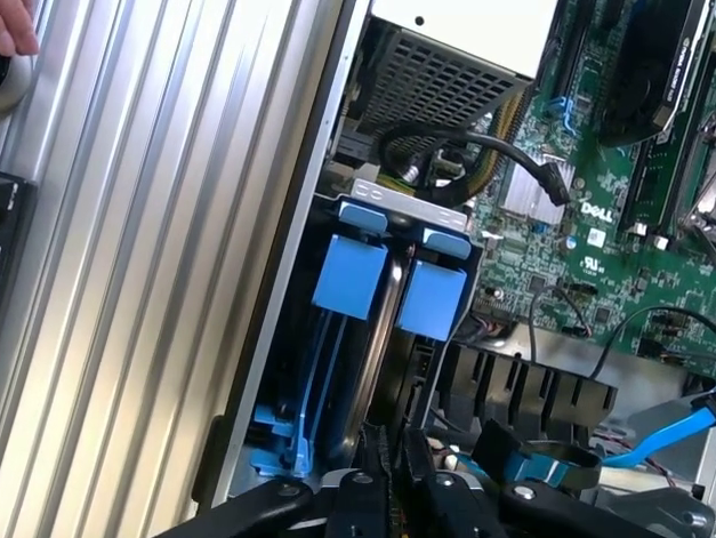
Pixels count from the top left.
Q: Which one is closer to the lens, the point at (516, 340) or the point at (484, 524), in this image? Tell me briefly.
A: The point at (484, 524), it seems.
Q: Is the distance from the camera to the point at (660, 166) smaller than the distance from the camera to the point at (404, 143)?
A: Nope.
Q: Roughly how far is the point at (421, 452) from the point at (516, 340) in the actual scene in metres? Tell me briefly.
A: I'd say 0.242 m.
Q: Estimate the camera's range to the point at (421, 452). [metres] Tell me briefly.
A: Estimated at 0.119 m.
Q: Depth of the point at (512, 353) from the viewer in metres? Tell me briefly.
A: Approximately 0.336 m.
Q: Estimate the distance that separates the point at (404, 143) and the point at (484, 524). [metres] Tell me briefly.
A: It comes to 0.223 m.
